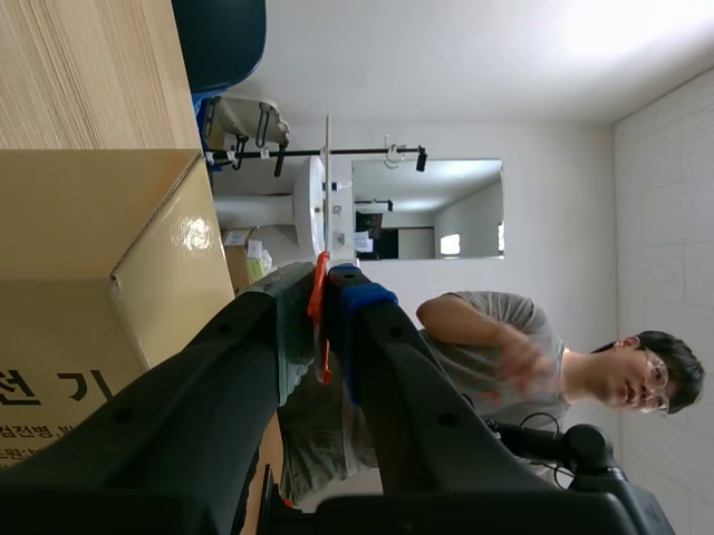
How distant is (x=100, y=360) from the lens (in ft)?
0.49

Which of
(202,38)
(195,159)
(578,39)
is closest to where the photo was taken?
(195,159)

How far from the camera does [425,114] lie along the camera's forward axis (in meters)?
2.39

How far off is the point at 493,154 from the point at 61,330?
2.64 m

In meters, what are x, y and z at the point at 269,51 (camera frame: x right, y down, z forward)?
(-0.380, -0.857, 1.743)

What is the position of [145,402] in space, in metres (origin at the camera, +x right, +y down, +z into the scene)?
(-0.033, 0.021, 0.065)

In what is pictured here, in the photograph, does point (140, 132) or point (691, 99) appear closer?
point (140, 132)

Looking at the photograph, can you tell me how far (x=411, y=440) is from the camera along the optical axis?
65mm

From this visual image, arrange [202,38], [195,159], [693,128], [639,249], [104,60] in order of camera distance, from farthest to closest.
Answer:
[639,249], [693,128], [202,38], [104,60], [195,159]

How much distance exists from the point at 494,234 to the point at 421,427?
2.70 metres

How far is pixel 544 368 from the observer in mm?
1003

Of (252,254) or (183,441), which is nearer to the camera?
(183,441)

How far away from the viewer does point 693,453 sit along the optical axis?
6.805ft

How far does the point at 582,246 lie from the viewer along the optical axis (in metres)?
2.54

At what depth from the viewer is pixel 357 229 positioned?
2.83 metres

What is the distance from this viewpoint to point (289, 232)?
2.49 meters

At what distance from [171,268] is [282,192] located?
7.800 feet

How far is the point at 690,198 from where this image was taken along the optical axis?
6.640 feet

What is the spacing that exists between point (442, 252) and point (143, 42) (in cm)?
265.1

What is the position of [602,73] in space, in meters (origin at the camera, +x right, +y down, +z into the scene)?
(1.064, -0.855, 1.919)

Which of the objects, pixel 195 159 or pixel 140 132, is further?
pixel 140 132

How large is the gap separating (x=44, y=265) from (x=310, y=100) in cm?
223.8

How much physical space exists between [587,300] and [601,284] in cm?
12.5
